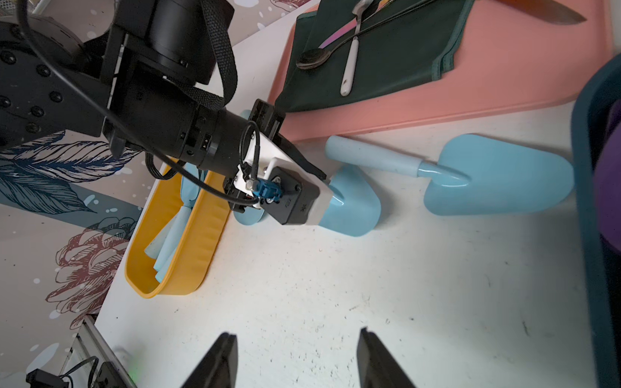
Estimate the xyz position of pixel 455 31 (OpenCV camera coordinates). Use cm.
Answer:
(15.1, -16.1, 28.1)

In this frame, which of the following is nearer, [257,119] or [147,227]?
[257,119]

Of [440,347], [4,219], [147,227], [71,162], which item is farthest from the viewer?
[71,162]

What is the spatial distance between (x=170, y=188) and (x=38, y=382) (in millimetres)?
301

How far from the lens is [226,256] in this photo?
14.42 inches

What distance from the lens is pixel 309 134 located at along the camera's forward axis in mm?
357

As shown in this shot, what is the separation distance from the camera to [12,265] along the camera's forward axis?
482 millimetres

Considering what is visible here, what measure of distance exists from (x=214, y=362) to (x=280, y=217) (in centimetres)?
11.8

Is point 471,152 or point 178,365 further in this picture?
point 178,365

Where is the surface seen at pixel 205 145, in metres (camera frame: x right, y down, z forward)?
(-0.091, -0.039, 0.211)

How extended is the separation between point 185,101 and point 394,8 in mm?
307

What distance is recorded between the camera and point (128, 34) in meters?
0.154

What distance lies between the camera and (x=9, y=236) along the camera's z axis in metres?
0.480

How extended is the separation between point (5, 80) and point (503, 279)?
1.106 ft

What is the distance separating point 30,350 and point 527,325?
862 mm

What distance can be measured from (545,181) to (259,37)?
1.949 feet

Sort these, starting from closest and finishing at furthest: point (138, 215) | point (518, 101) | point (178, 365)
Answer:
point (518, 101)
point (178, 365)
point (138, 215)

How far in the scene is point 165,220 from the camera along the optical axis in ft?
1.478

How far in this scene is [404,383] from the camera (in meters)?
0.069

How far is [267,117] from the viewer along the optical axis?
9.11 inches

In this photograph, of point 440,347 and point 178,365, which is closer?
point 440,347

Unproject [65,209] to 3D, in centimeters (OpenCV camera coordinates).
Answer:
(-57.4, 3.3, 54.9)

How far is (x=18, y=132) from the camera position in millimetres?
147
